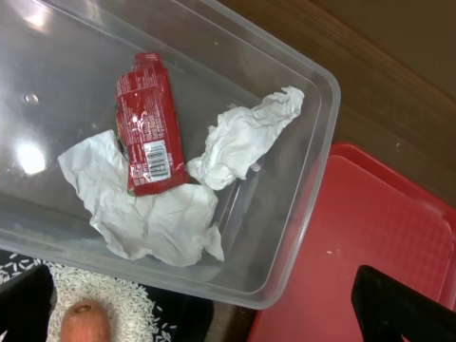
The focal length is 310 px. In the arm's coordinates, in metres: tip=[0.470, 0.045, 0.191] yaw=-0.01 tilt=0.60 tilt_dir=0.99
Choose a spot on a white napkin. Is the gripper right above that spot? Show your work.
White napkin: at (155, 224)
Spot straight below the gripper: (134, 220)
Error right in the picture ≈ 0.019 m
Error up in the picture ≈ -0.005 m
Picture right, in the arm's axes = (cos(yaw), sin(yaw)) = (cos(-0.01), sin(-0.01)) = (1.000, -0.010)
Picture up, in the arm's axes = (-sin(yaw), cos(yaw)) = (0.010, 1.000)
Move = error right × picture right + error up × picture up = 0.019 × (1.000, -0.010) + (-0.005) × (0.010, 1.000) = (0.019, -0.005) m
New position = tip + move = (0.470, 0.045) + (0.019, -0.005) = (0.489, 0.040) m
Length of the move = √(0.019² + (-0.005)²) = 0.01965 m
Lined up (within 0.02 m)? 0.01965 < 0.02, so yes
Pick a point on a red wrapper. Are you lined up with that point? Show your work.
Red wrapper: at (146, 122)
Spot straight below the gripper: (134, 220)
Error right in the picture ≈ 0.008 m
Error up in the picture ≈ 0.079 m
Picture right, in the arm's axes = (cos(yaw), sin(yaw)) = (cos(-0.01), sin(-0.01)) = (1.000, -0.010)
Picture up, in the arm's axes = (-sin(yaw), cos(yaw)) = (0.010, 1.000)
Move = error right × picture right + error up × picture up = 0.008 × (1.000, -0.010) + 0.079 × (0.010, 1.000) = (0.009, 0.079) m
New position = tip + move = (0.470, 0.045) + (0.009, 0.079) = (0.479, 0.124) m
Length of the move = √(0.009² + 0.079²) = 0.080 m
Lined up (within 0.02 m)? 0.080 ≥ 0.02, so no
